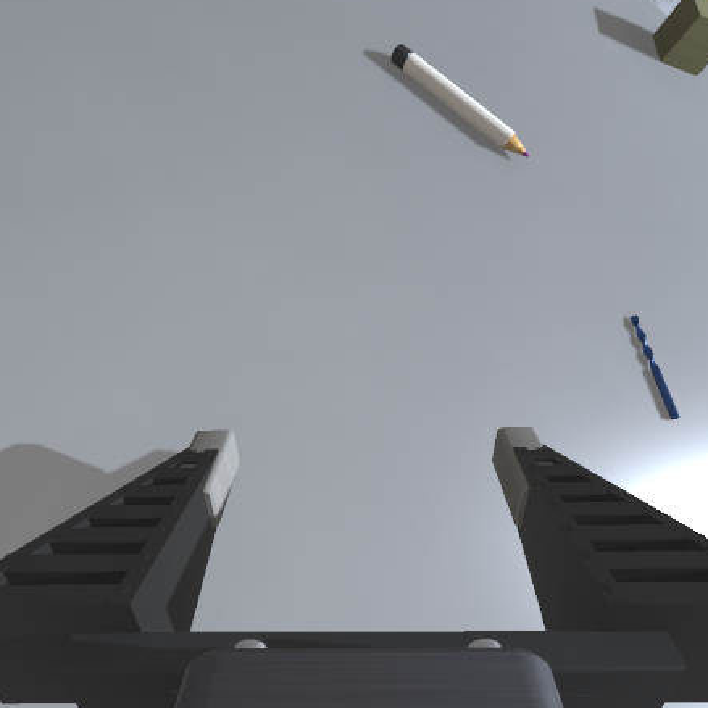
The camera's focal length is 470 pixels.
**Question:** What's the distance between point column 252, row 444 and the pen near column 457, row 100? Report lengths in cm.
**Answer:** 20.7 cm.

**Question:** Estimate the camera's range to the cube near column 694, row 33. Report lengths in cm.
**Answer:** 32.6 cm.

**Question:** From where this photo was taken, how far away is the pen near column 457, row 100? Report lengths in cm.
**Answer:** 24.6 cm.

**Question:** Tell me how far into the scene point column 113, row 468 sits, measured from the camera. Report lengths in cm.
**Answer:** 13.8 cm.

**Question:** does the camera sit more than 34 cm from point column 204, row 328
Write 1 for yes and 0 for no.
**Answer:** 0

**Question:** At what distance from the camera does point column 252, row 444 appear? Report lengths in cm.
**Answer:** 15.1 cm.

